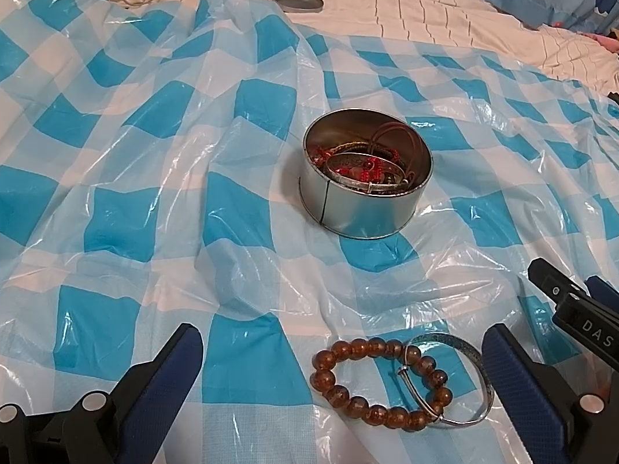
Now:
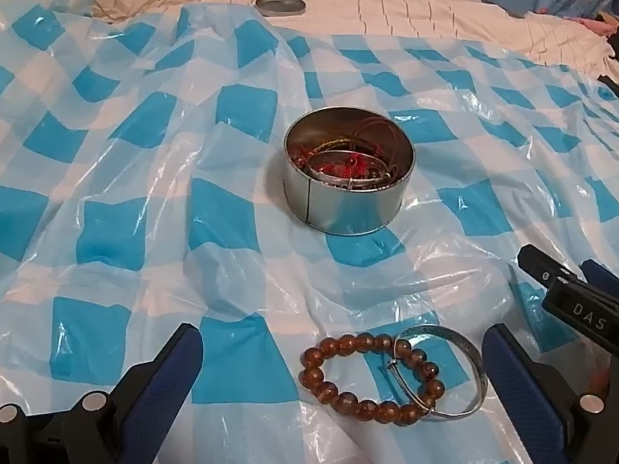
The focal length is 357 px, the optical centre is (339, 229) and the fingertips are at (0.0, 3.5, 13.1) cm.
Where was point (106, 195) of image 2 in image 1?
[117, 183]
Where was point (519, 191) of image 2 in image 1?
[531, 205]
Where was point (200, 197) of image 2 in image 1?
[215, 192]
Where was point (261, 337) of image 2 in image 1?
[275, 338]
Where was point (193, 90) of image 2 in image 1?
[212, 82]
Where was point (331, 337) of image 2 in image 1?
[343, 341]
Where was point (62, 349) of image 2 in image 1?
[67, 340]
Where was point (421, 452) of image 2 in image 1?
[429, 458]
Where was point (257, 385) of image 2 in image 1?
[269, 386]
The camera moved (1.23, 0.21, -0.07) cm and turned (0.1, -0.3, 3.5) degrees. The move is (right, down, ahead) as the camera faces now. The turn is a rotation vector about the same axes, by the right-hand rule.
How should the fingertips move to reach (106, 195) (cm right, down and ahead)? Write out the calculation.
In image 1: (117, 183)
Lens distortion: too large to triangulate
Estimated depth ~ 23.3 cm
Right of the camera ~ -18.1 cm
Down from the camera ~ -2.6 cm
Offset = (right, down, depth) - fingertips = (-18.1, -2.6, 23.3) - (0.0, 3.5, 13.1) = (-18.1, -6.1, 10.2) cm
Between the fingers? no
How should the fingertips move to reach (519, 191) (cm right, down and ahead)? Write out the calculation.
In image 1: (531, 205)
Lens distortion: too large to triangulate
Estimated depth ~ 29.2 cm
Right of the camera ~ 16.3 cm
Down from the camera ~ -3.4 cm
Offset = (right, down, depth) - fingertips = (16.3, -3.4, 29.2) - (0.0, 3.5, 13.1) = (16.3, -6.9, 16.1) cm
Between the fingers? no
